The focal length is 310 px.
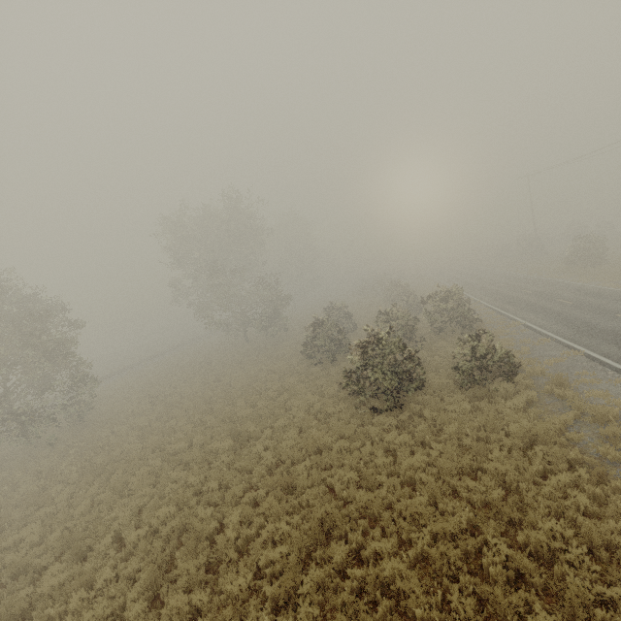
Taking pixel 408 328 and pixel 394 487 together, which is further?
pixel 408 328

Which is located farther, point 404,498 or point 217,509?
point 217,509

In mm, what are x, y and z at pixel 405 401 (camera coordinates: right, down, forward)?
(4206, 4034, 13805)

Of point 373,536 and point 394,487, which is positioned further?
point 394,487

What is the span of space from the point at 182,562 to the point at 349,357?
9.11 m

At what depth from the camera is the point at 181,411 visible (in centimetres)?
2025

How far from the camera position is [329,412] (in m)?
15.0

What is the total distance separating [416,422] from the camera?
12305 mm

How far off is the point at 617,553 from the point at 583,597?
1947mm

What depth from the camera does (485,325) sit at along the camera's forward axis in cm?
2214

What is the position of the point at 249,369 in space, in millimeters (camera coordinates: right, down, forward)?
(-5161, 4995, 26422)

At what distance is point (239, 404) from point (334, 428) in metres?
8.03

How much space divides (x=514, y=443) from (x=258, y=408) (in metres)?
12.4

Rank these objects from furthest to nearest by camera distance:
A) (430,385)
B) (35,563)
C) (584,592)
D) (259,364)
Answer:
(259,364), (430,385), (35,563), (584,592)

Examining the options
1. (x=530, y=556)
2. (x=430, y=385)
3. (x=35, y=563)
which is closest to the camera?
(x=530, y=556)

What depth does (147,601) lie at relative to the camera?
7891mm

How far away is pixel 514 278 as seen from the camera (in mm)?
34562

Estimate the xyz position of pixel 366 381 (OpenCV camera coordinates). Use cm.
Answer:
(250, 319, 1390)

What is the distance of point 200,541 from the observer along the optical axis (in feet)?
30.7

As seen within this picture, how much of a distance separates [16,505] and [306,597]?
1586cm
